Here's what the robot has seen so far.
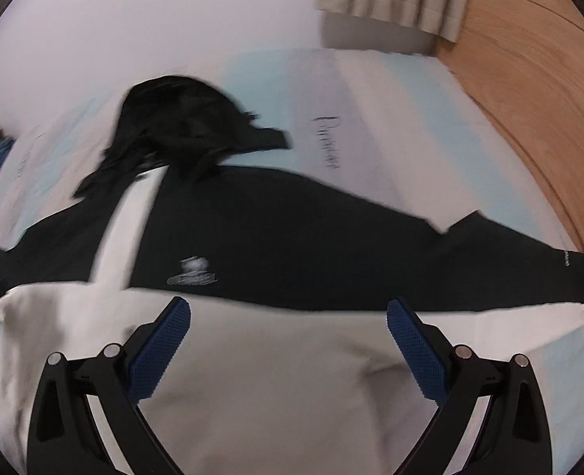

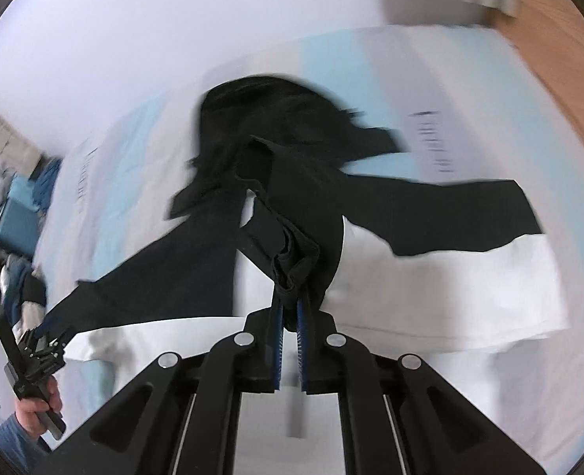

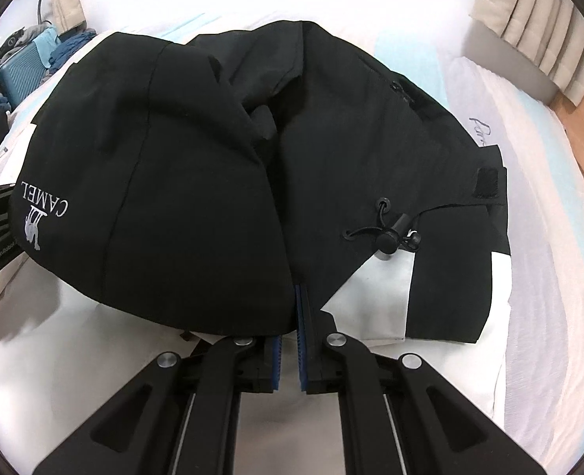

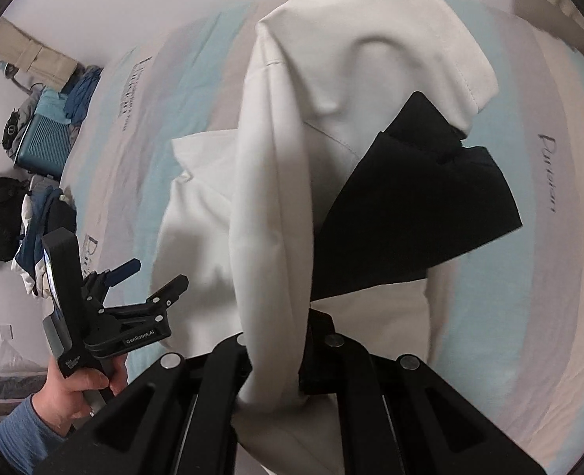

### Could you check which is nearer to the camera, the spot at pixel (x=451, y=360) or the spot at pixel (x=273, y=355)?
spot at pixel (x=273, y=355)

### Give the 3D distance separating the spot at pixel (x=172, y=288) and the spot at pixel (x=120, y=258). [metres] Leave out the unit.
0.329

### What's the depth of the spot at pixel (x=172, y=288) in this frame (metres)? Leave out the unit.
0.235

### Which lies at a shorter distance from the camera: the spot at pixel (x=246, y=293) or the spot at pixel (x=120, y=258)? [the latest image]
spot at pixel (x=246, y=293)

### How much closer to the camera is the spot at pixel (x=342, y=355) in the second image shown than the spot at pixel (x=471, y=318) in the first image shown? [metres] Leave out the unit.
0.119

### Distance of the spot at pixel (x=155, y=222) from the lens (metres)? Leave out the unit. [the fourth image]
0.423

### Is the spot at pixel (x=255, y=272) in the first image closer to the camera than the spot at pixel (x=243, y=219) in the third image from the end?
yes

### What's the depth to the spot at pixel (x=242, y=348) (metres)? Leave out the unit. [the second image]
0.071

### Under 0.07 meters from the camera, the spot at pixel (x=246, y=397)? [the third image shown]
no

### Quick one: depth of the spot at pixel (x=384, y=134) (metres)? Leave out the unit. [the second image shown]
0.371

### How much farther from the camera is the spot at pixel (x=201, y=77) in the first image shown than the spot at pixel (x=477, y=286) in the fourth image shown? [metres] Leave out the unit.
0.234

